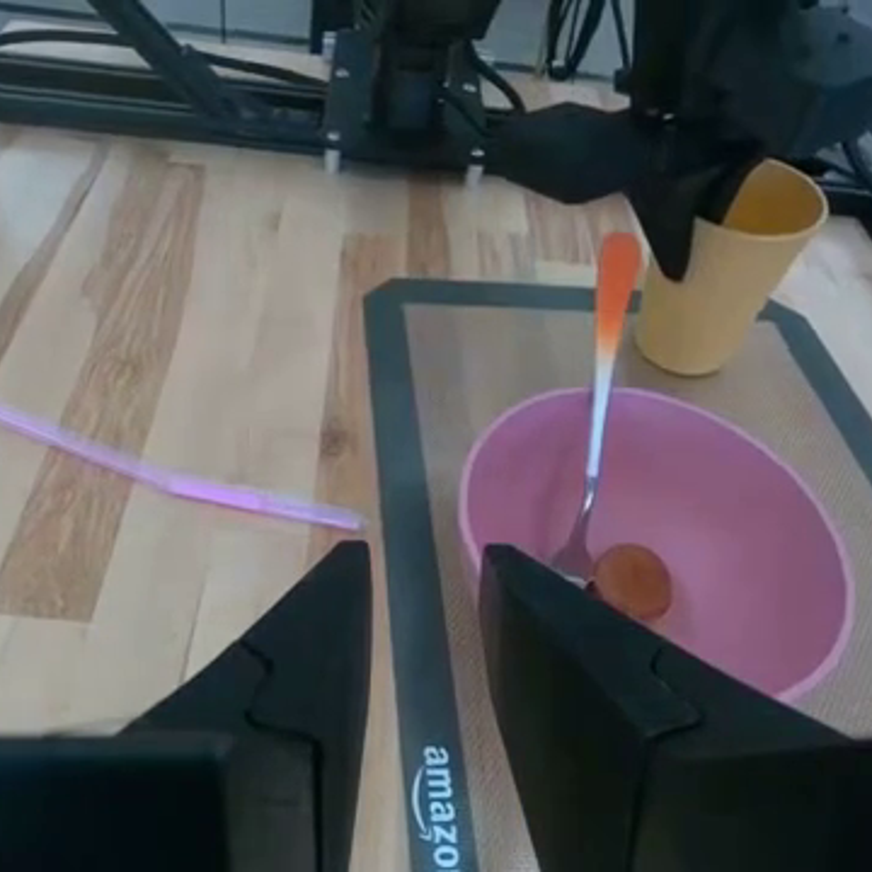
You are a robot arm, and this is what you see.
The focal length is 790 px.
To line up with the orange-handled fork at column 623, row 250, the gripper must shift right.
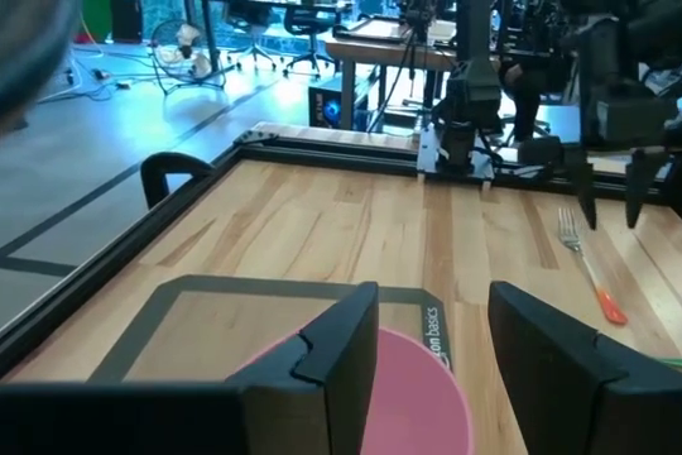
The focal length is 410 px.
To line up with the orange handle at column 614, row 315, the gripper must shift right.
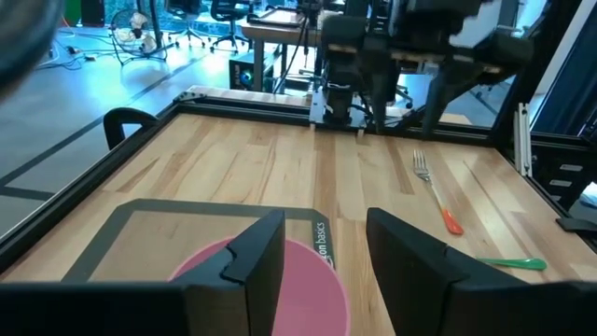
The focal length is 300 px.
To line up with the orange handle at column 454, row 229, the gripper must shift right.
